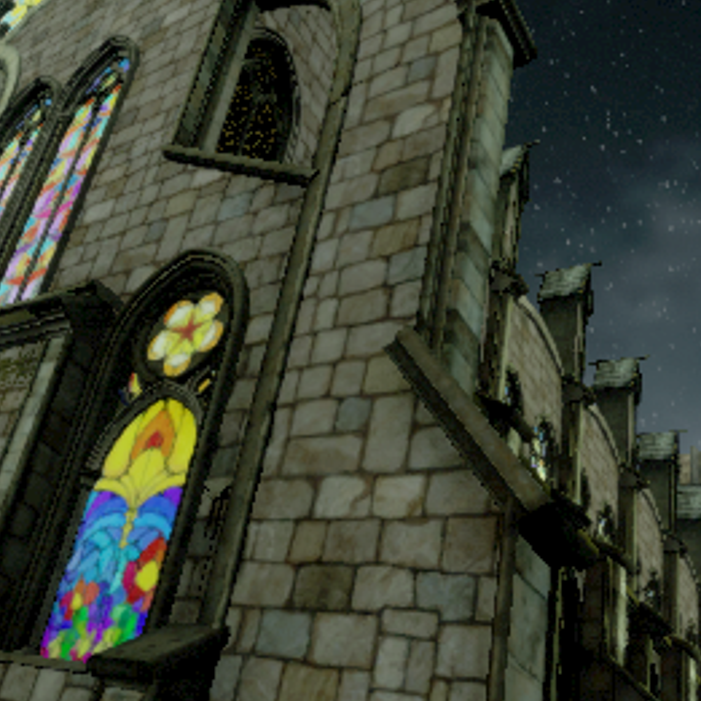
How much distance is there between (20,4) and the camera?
2319cm

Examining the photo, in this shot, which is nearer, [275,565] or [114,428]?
[275,565]

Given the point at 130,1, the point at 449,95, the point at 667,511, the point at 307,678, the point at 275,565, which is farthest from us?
the point at 667,511

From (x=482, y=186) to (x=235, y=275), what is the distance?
291cm

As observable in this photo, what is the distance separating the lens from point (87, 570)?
1046cm

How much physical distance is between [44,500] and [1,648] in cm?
180

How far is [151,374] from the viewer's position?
10.5m

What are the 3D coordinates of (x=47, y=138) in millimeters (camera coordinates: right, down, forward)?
(-5782, -4056, 15742)

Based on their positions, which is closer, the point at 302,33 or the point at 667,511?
the point at 302,33

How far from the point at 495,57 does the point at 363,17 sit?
2427mm

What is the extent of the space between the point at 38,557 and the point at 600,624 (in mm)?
12627

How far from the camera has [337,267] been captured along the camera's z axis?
31.2 feet

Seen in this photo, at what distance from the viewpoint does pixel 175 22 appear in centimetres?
1550

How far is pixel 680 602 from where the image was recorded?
3866 cm

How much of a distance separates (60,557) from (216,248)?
4350mm

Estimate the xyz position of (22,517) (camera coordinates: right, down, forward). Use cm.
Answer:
(-384, 195, 948)

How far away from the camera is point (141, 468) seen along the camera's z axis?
12041 millimetres

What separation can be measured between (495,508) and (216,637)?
2608mm

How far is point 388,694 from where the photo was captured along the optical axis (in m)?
6.55

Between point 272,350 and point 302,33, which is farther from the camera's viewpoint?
point 302,33

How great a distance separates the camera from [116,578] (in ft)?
37.0

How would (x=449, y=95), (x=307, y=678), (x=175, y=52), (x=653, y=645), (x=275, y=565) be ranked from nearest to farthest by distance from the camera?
1. (x=307, y=678)
2. (x=275, y=565)
3. (x=449, y=95)
4. (x=175, y=52)
5. (x=653, y=645)

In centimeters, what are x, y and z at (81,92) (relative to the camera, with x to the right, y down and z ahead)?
(-532, -510, 1648)
